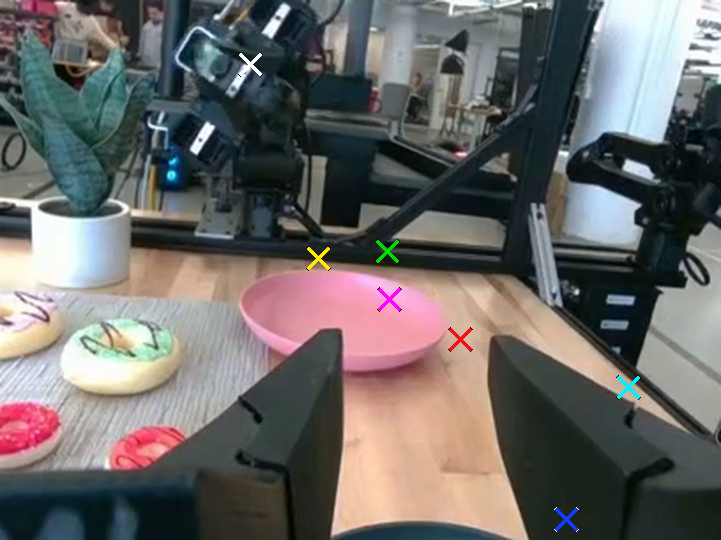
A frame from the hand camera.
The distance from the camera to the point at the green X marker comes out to 0.796 m.
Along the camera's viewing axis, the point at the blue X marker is 0.076 m out.
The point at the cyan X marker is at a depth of 0.517 m.
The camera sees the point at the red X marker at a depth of 0.563 m.
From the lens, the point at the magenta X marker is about 0.606 m away.
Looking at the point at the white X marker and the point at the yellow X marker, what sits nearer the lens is the point at the white X marker.
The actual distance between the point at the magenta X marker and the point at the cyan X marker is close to 0.244 m.
